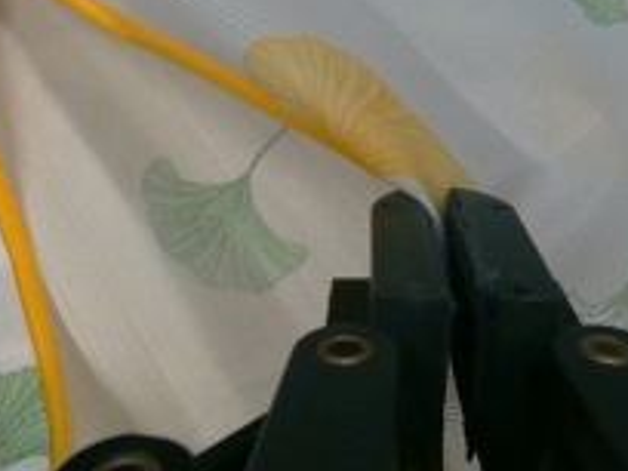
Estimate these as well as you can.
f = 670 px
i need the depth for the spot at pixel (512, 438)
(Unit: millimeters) 79
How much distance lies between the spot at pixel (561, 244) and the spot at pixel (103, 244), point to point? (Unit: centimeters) 13.3
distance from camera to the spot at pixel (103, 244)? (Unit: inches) 7.9
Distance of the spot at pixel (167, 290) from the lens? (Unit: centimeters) 19.6
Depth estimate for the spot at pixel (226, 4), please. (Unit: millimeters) 179
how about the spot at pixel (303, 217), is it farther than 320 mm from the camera No.
